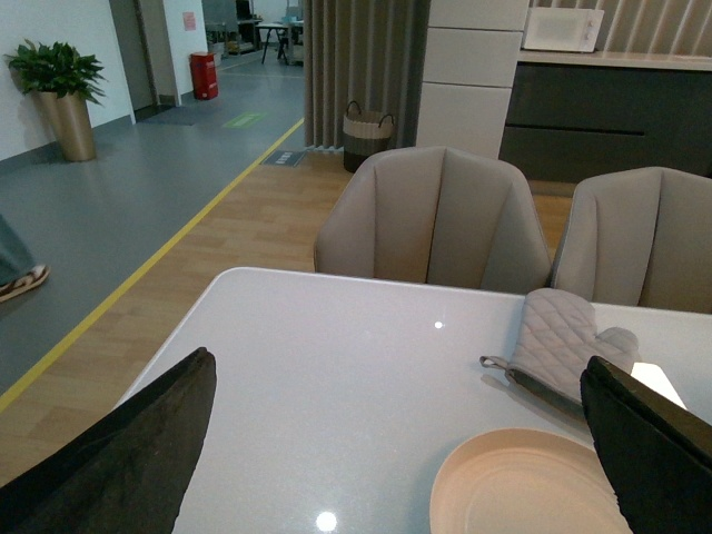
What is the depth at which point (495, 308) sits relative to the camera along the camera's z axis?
733 millimetres

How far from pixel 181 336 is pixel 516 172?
65.5 centimetres

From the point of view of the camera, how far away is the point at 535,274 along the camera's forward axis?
0.815 meters

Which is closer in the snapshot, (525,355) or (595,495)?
(595,495)

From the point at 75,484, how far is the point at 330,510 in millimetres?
417

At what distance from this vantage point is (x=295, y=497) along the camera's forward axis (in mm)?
437

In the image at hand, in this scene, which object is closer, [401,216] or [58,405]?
[401,216]

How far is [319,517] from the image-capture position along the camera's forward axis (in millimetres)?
420

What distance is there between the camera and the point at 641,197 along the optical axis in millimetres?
810

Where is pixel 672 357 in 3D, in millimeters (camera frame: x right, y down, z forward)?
(459, 122, 637)

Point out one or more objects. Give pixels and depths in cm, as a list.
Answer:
- desk (334, 368): 59.9 cm

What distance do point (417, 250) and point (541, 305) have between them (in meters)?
0.310

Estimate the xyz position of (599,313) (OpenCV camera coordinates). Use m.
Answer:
(0.402, 0.066, 0.728)

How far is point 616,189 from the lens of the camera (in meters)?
0.810

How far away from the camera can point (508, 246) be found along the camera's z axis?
2.783 feet

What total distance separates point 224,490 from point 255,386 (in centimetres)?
14.4

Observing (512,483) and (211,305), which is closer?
(512,483)

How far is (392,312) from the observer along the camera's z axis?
715mm
